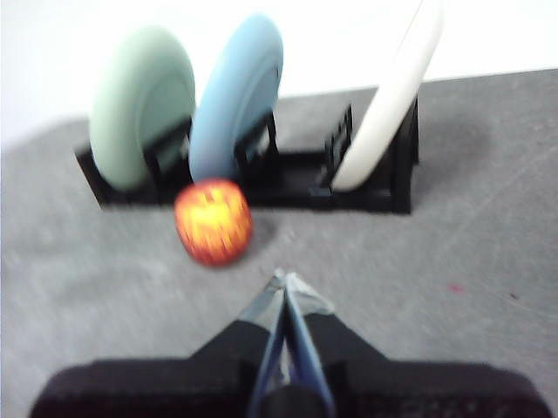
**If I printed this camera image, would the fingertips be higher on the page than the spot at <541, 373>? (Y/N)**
Y

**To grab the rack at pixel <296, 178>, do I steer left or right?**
right

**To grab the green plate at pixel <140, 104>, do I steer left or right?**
left

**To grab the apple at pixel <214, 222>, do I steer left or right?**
left

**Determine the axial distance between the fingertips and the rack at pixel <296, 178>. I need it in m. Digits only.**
0.345

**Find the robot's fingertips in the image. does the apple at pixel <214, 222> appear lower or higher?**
higher

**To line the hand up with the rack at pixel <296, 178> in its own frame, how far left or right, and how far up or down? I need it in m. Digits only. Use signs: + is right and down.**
(0.014, 0.068)

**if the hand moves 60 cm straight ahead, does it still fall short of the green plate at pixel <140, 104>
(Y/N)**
N

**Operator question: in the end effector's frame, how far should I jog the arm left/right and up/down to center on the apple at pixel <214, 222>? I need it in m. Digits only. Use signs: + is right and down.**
(-0.061, 0.061)

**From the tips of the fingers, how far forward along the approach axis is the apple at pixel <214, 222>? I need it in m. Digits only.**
0.194

